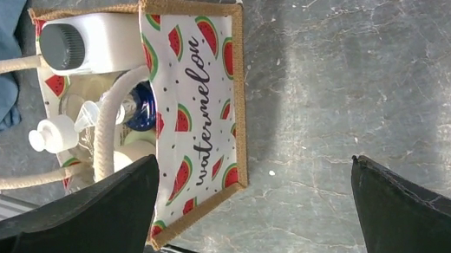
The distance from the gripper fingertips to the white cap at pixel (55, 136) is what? 21.5 cm
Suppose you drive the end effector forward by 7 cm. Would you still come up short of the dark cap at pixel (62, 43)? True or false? True
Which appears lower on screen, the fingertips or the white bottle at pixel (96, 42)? The fingertips
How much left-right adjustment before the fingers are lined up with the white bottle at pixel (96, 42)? Left by 12.1 cm
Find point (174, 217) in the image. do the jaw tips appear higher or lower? Higher
